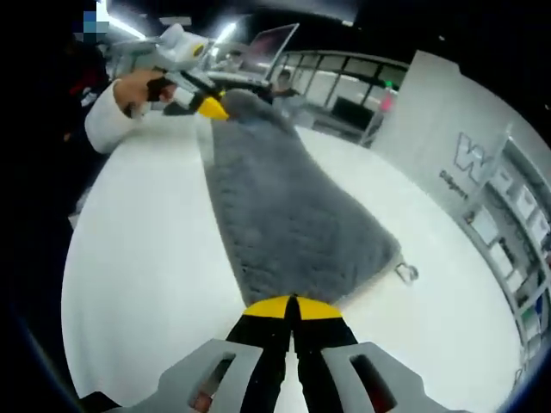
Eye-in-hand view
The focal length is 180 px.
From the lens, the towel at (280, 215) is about 17.7 cm away.
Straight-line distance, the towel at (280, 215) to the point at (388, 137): 275.3 cm.
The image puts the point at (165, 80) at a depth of 16.8 cm.
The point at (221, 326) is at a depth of 9.6 cm.
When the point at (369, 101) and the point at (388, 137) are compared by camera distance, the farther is the point at (369, 101).
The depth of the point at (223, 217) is 16.6 cm.
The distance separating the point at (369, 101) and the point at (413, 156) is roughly 163.0 cm.
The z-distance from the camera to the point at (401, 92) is 180.0 cm.
